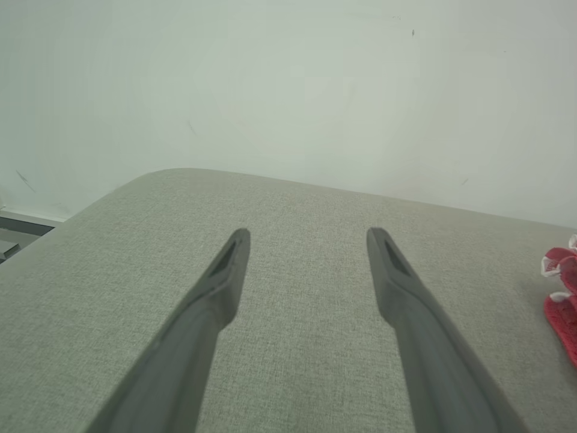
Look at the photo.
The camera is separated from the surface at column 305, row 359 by 0.202 m.
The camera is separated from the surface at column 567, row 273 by 0.223 m.
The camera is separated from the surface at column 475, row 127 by 0.538 m.
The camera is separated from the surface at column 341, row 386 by 0.187 m.
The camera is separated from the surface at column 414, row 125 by 0.555 m.
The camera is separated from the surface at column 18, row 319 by 0.220 m.
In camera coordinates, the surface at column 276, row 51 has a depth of 0.538 m.
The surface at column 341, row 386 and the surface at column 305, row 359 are 0.031 m apart.
